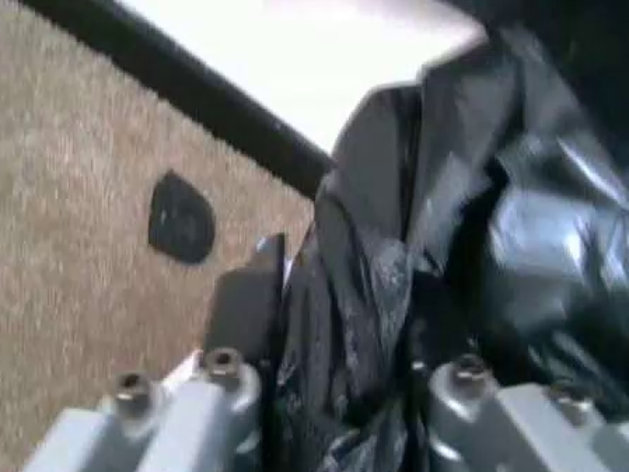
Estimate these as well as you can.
more distant of the surface at (32, 402) / the surface at (306, 35) = the surface at (306, 35)
more distant of the surface at (104, 376) / the surface at (205, 118) = the surface at (205, 118)
measured distance the surface at (32, 402) to the surface at (136, 46) = 223 mm
range to the surface at (136, 46) = 375 mm
d(the surface at (48, 156), the surface at (104, 376)) = 134 mm
the surface at (101, 266) depth estimate = 338 mm
the surface at (48, 156) distance to camera = 337 mm
